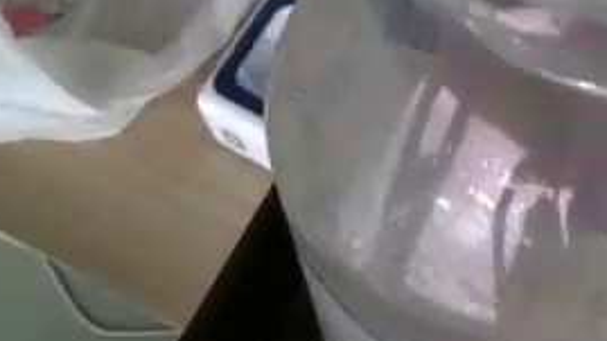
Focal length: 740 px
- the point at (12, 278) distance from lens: 142.0cm
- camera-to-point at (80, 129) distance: 55.8cm
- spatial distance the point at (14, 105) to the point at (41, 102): 2.1cm
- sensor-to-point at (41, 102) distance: 51.8cm
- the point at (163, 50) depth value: 56.9cm
